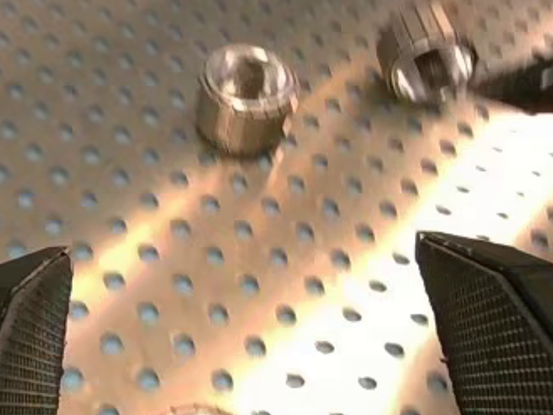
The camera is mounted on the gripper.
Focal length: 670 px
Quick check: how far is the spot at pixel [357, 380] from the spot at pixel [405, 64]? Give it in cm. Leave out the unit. 16
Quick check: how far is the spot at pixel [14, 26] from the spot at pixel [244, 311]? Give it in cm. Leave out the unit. 20
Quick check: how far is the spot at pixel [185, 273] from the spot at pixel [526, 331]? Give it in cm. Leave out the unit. 20
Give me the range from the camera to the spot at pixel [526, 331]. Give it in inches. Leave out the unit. 3
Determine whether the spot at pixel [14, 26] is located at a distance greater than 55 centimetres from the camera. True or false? false
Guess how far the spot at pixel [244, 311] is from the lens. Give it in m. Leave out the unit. 0.26
